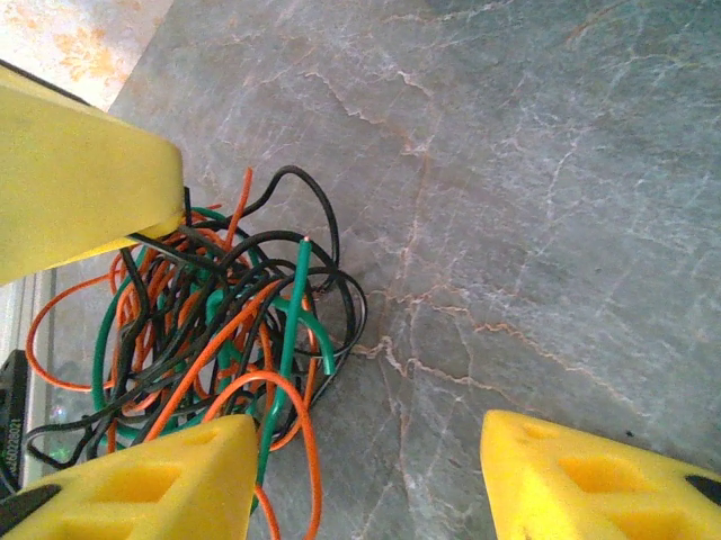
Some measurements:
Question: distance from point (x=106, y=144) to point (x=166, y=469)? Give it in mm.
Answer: 57 mm.

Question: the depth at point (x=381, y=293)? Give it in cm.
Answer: 13.9 cm.

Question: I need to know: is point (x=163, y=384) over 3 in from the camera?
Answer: Yes.

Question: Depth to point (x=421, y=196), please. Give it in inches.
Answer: 5.5 in.

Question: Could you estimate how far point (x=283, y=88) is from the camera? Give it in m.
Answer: 0.222 m.

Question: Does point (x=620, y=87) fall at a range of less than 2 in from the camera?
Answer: No.

